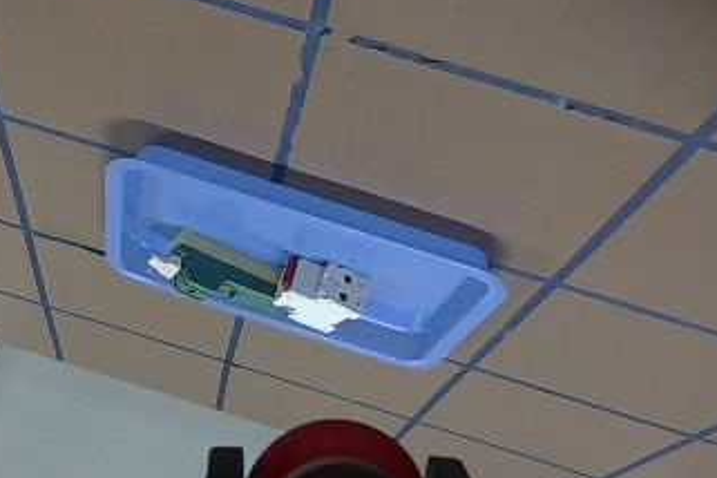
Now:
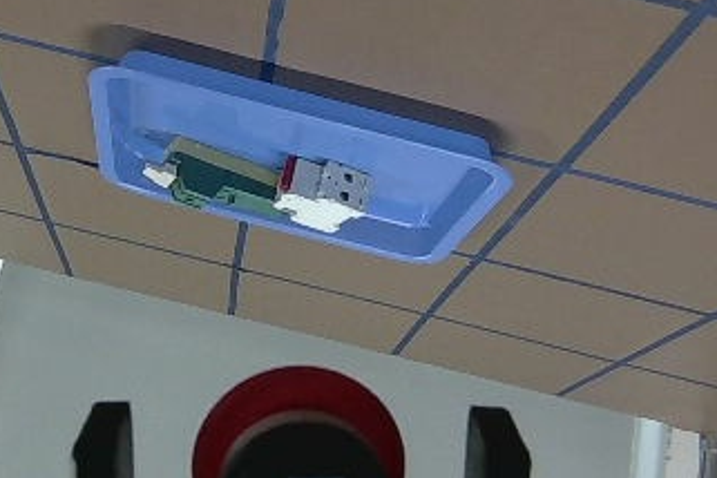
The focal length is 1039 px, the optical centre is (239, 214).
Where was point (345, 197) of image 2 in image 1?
[343, 298]
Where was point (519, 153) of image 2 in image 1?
[515, 265]
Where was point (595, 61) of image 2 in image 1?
[592, 183]
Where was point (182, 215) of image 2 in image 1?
[181, 306]
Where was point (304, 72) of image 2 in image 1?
[314, 176]
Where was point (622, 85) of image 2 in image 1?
[616, 208]
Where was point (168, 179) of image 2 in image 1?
[172, 271]
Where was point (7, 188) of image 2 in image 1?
[10, 270]
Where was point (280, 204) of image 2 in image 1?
[279, 301]
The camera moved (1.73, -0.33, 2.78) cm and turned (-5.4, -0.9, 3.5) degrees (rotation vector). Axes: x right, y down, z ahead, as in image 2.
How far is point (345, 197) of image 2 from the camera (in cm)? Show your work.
In image 1: (343, 298)
Lens distortion: small
With the camera's turn undone = (343, 298) rotated by (5.4, 0.9, -3.5) degrees = (361, 193)
Disparity in x = 361 − 345 = 16 px
Pixels from centre = 361 − 239 = 122 px
Depth = (focal length × move right − pixels from centre × move ahead) / disparity = (1039 × 1.73 − 122 × 2.78) / 16 = (1797.47 − 339.16) / 16 = 1458.31 / 16 = 91.1 cm
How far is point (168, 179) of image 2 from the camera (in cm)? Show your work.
In image 1: (172, 271)
Lens distortion: small
With the camera's turn undone = (172, 271) rotated by (5.4, 0.9, -3.5) degrees = (189, 177)
Disparity in x = 189 − 168 = 21 px
Pixels from centre = 189 − 239 = -50 px
Depth = (focal length × move right − pixels from centre × move ahead) / disparity = (1039 × 1.73 − (-50) × 2.78) / 21 = (1797.47 − (-139)) / 21 = 1936.47 / 21 = 92.2 cm
